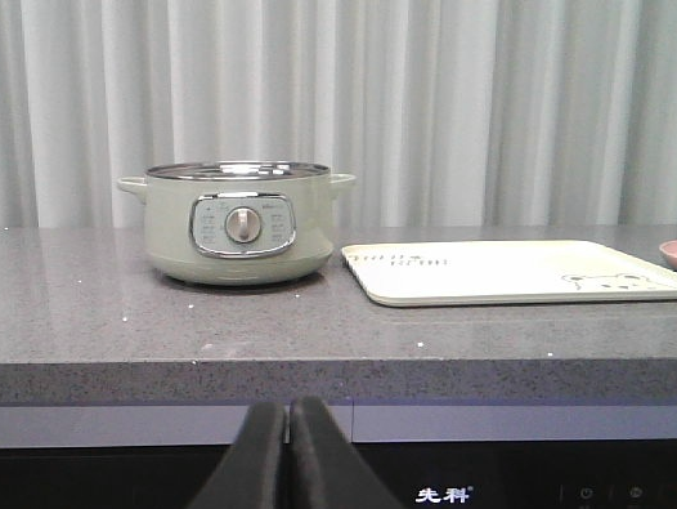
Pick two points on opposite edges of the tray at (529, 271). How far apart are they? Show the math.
Actual size ≈ 37.9 cm
Endpoints: (356, 275), (666, 268)
Size in the image = √((666 − 356)² + (275 − 268)²) = 310 px
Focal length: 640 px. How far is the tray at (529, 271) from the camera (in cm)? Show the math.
Depth = focal length × actual size / size in the image = 640 × 37.9 / 310 = 78.2 cm
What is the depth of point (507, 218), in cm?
120.2
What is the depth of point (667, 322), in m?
0.641
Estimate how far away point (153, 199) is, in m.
0.760
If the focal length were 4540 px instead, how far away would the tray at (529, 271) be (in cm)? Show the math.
Depth = focal length × actual size / size in the image = 4540 × 37.9 / 310 = 555.1 cm
